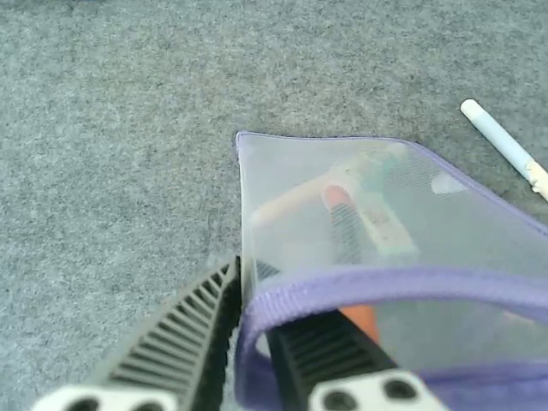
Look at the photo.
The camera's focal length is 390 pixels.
The spot at (521,227) lies at roughly 0.251 m from the camera.
From the viewpoint of this photo, the spot at (411,81) is 0.304 m away.
Of the spot at (203,248) and the spot at (26,104), the one with the larger depth is the spot at (26,104).
The camera depth at the spot at (371,79) is 0.307 m.
As far as I can tell, the spot at (55,208) is 0.299 m from the camera.
As far as I can tell, the spot at (137,372) is 0.081 m from the camera.
The distance from the spot at (137,372) to the spot at (371,79) is 0.284 m.
